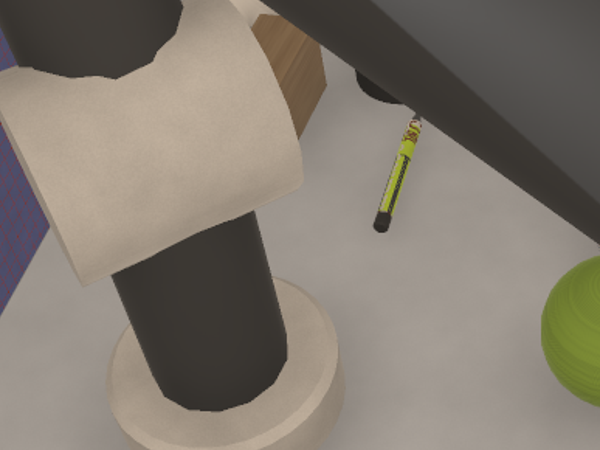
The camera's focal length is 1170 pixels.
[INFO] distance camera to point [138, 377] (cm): 54
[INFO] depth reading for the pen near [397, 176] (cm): 65
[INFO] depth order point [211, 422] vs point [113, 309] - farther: point [113, 309]
